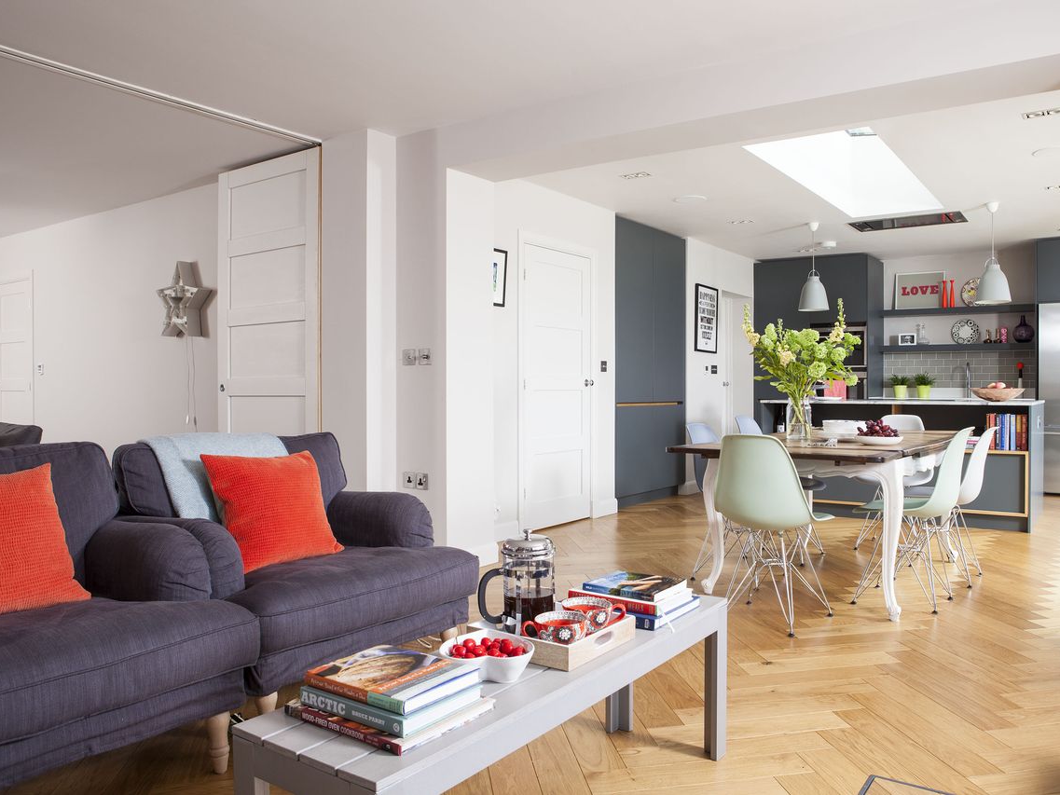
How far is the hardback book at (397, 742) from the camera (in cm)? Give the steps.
Opposite edges: (283, 710), (493, 706)
Actual size ≈ 36.8 cm
Size in the image = √((493 − 283)² + (710 − 706)²) = 210 px
Focal length ≈ 820 px
Depth = focal length × actual size / size in the image = 820 × 36.8 / 210 = 143.7 cm
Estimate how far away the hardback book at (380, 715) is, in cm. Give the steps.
Opposite edges: (300, 700), (483, 698)
Actual size ≈ 32.1 cm
Size in the image = √((483 − 300)² + (700 − 698)²) = 183 px
Depth = focal length × actual size / size in the image = 820 × 32.1 / 183 = 143.8 cm
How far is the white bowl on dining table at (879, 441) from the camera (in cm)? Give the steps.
Opposite edges: (856, 440), (902, 441)
Actual size ≈ 23.2 cm
Size in the image = √((902 − 856)² + (441 − 440)²) = 46 px
Depth = focal length × actual size / size in the image = 820 × 23.2 / 46 = 413.6 cm
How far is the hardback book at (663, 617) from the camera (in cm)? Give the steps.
Opposite edges: (635, 624), (699, 604)
Actual size ≈ 16.5 cm
Size in the image = √((699 − 635)² + (624 − 604)²) = 67 px
Depth = focal length × actual size / size in the image = 820 × 16.5 / 67 = 201.9 cm
